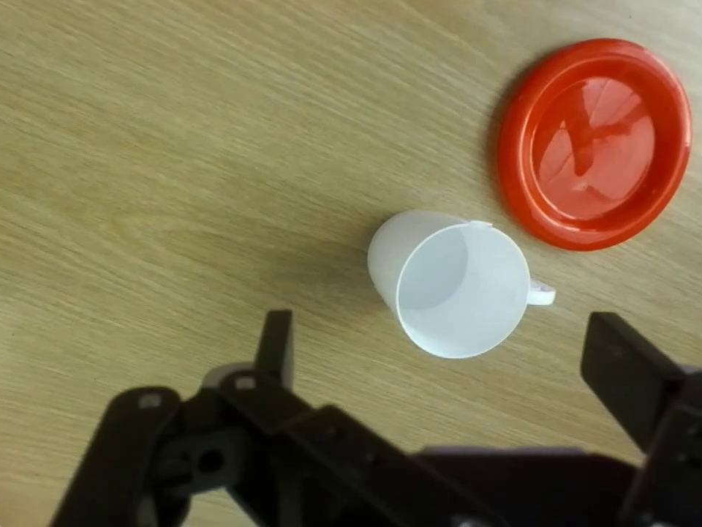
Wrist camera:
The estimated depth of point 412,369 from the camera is 0.372 m.
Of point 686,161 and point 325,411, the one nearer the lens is point 325,411.
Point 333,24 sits 0.313 m from the camera.
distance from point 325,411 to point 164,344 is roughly 0.266 m
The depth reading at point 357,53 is 0.319 m.
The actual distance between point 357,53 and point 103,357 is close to 0.242 m.
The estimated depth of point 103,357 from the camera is 0.332 m.
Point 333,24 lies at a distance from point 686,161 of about 0.249 m.
